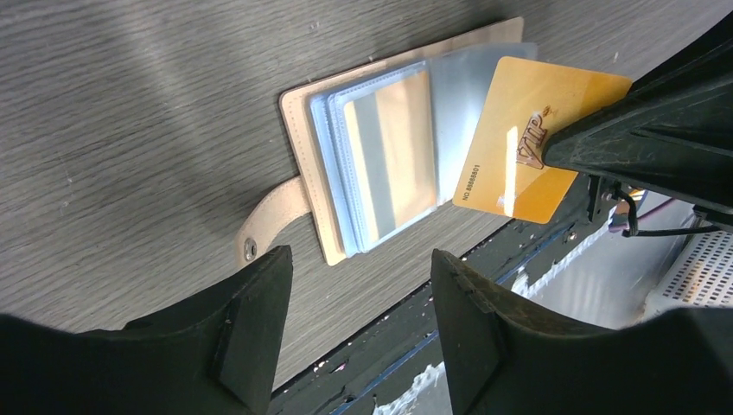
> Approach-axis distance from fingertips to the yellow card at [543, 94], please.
0.061 meters.
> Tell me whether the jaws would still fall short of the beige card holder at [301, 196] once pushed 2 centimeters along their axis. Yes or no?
Yes.
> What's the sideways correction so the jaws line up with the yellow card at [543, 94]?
0.081 meters to the right.
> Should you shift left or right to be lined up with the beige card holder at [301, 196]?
Left.
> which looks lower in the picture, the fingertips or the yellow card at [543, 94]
The fingertips.
